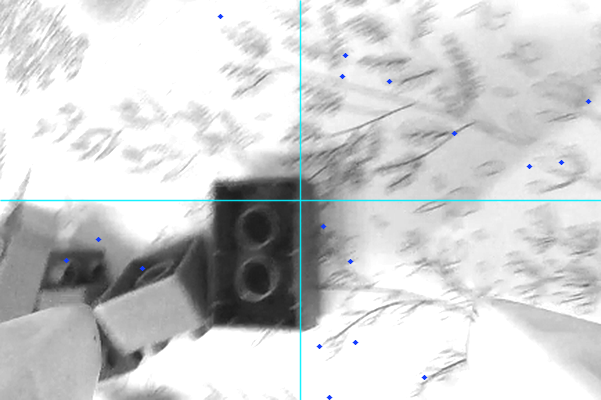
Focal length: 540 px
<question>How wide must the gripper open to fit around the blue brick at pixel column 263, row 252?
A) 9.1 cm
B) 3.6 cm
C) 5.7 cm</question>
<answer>B</answer>
